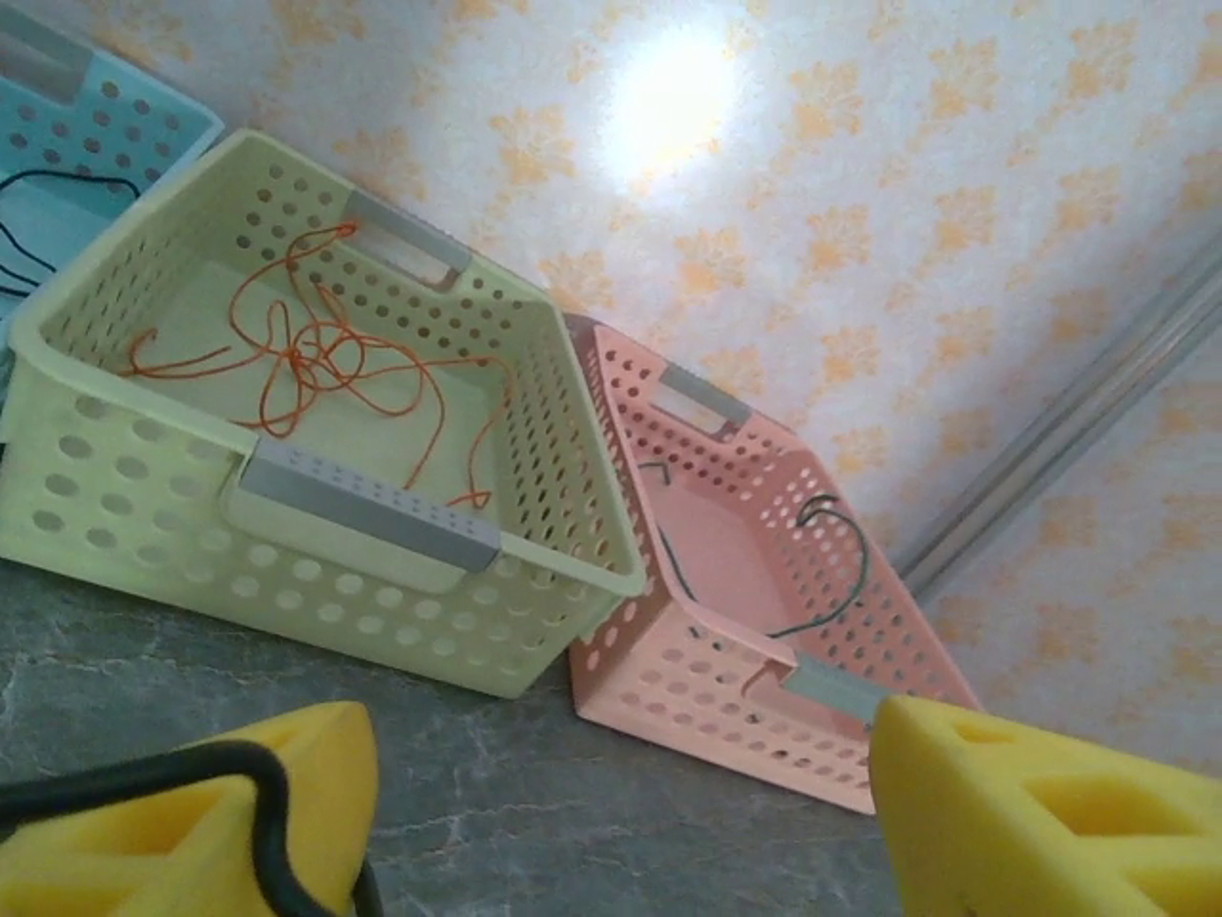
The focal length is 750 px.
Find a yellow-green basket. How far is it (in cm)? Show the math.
Position in the image: (289, 554)
Opposite edges: (14, 313), (617, 482)
Size in the image = sqrt((617 - 14)^2 + (482 - 313)^2) = 626 px
True size ≈ 21.7 cm
Distance from the camera = focal length * true size / size in the image = 750 * 21.7 / 626 = 26.0 cm
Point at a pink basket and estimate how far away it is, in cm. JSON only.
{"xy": [707, 690], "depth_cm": 31.9}
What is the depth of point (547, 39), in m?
0.436
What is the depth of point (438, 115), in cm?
44.8
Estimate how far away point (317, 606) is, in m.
0.258
